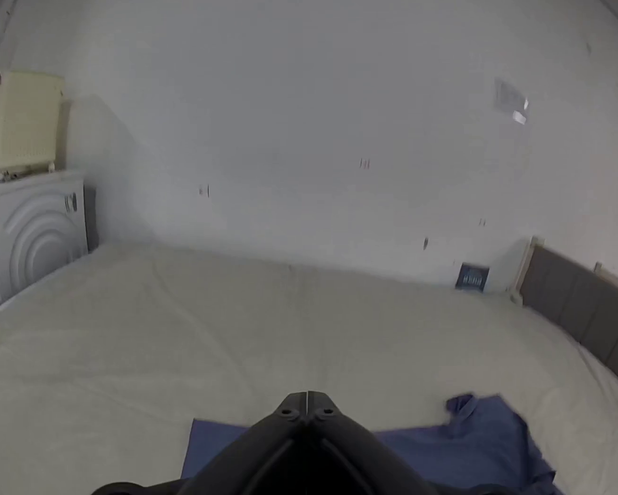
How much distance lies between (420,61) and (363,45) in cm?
25.2

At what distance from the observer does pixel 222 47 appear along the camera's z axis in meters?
0.91

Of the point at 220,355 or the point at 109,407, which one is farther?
the point at 220,355

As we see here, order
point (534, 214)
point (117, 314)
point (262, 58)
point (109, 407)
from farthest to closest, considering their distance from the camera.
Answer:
point (534, 214) > point (262, 58) > point (117, 314) > point (109, 407)

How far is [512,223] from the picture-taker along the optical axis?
109.9 centimetres

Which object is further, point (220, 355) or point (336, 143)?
point (336, 143)

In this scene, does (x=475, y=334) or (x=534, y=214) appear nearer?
(x=475, y=334)

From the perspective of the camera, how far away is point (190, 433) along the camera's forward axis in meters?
0.31

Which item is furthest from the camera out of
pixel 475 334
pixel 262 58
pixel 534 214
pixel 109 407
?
pixel 534 214

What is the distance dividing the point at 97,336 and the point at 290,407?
589mm

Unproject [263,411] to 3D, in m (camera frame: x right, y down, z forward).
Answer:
(-0.074, 0.265, 0.379)

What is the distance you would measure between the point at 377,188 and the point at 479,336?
680 millimetres

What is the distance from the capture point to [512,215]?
1.09 metres

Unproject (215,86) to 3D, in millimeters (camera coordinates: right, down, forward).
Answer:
(-382, -679, 961)

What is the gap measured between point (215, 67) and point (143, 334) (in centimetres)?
104.7

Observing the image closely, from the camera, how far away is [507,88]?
3.029ft

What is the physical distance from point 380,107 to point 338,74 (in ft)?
0.70

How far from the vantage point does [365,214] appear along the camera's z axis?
110.1cm

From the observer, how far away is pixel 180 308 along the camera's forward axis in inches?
24.49

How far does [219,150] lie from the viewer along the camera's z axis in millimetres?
1034

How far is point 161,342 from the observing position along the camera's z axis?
487mm

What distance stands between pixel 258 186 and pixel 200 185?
25.1 cm

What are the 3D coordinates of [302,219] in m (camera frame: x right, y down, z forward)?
(-0.025, -0.116, 1.108)
